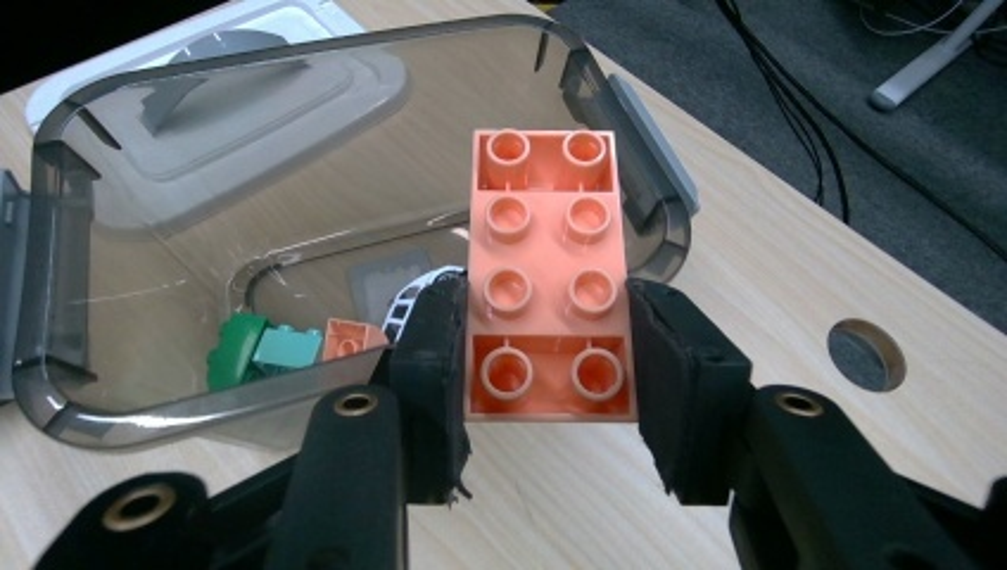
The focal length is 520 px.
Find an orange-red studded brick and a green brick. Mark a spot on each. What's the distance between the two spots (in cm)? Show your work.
Orange-red studded brick: at (547, 279), depth ≈ 11.5 cm
Green brick: at (243, 350), depth ≈ 26.2 cm
Gap in the image plane ≈ 14.6 cm
Depth gap = 26.2 - 11.5 = 14.7 cm
Distance = sqrt(gap in the image plane^2 + depth gap^2) = sqrt(14.6^2 + 14.7^2) = 20.7 cm
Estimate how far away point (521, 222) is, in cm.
12.5
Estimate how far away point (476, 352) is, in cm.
10.8
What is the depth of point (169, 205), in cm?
27.0
